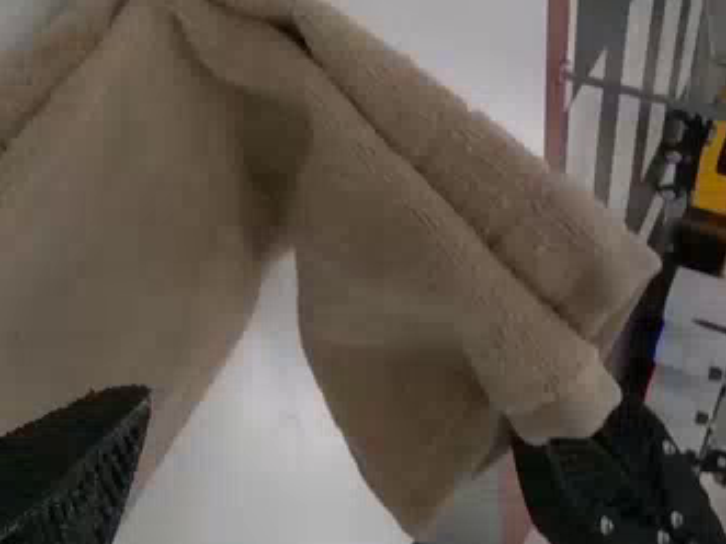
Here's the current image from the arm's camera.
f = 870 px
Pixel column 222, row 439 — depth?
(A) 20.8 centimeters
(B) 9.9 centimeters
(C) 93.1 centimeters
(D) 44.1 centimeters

D

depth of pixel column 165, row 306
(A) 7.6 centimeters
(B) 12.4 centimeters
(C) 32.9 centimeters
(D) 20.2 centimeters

C

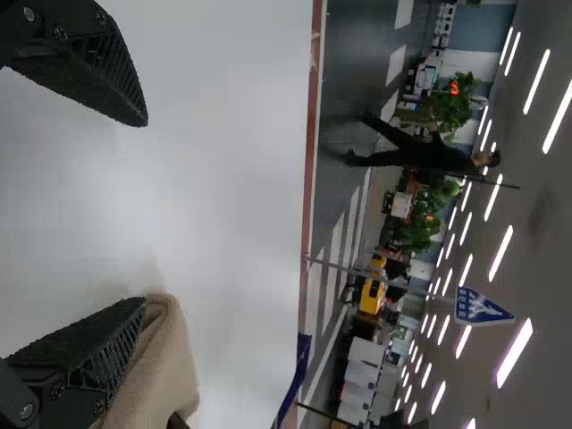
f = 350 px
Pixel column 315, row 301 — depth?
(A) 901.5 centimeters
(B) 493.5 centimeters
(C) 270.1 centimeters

B

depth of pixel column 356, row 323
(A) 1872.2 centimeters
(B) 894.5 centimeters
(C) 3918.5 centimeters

B

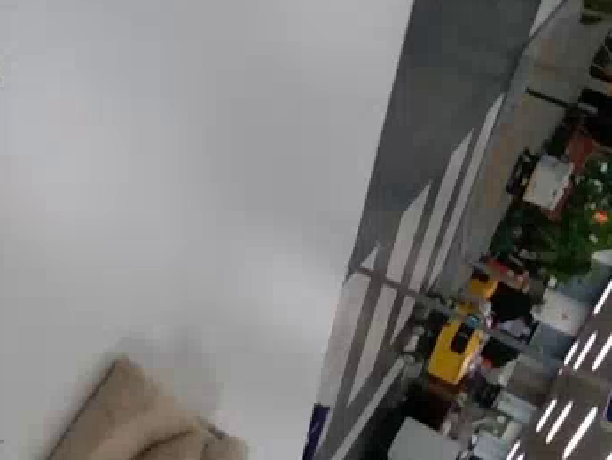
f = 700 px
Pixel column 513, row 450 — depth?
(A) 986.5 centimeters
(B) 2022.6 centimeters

A

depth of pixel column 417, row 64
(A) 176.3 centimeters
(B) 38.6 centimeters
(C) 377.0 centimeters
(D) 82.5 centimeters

C

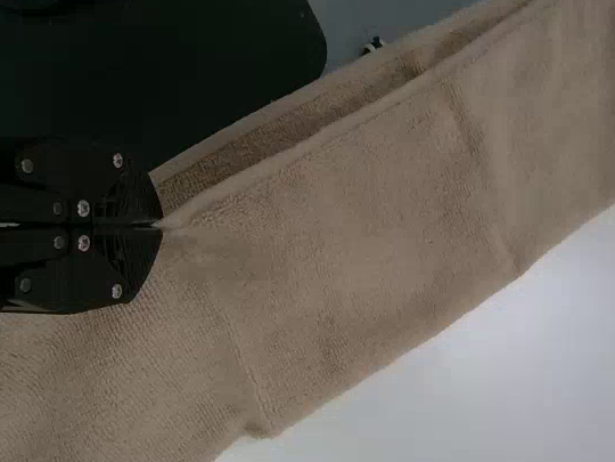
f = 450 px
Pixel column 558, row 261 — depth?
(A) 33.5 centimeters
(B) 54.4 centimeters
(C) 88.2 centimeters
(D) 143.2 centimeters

A

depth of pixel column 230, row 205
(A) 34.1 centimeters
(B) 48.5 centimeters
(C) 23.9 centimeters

C

